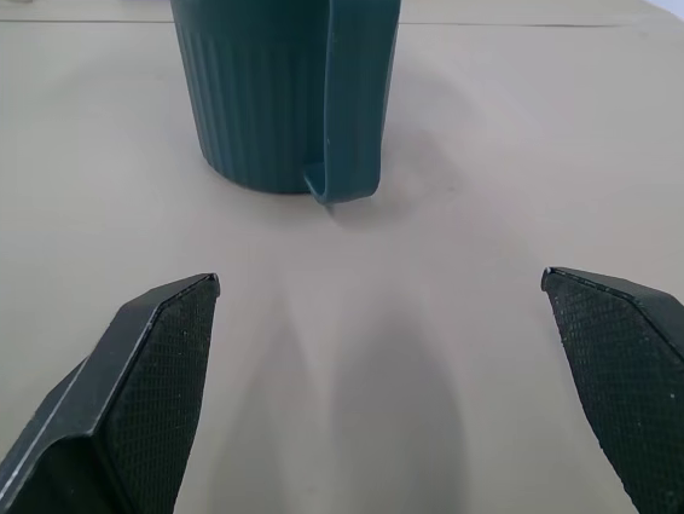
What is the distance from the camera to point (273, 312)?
0.142m

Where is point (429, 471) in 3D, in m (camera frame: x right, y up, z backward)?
(0.021, -0.050, -0.111)

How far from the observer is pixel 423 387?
0.126 meters

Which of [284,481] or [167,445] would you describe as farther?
[284,481]

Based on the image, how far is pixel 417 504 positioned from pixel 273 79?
0.127 meters

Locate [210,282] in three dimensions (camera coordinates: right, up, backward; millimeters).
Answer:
(-27, -5, -97)

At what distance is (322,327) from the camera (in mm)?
139

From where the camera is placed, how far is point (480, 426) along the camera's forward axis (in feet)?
0.387

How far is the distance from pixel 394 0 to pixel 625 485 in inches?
4.67

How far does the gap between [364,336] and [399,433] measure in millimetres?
30

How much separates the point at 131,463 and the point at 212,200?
13.8cm

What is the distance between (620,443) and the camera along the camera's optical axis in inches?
2.92

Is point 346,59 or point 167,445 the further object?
point 346,59

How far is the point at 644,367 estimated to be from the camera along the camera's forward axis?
69 mm

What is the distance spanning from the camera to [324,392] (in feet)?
0.407

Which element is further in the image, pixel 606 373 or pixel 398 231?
pixel 398 231

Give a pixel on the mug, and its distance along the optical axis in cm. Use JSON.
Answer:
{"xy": [272, 84], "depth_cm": 15.3}

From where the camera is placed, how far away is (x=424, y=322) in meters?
0.141
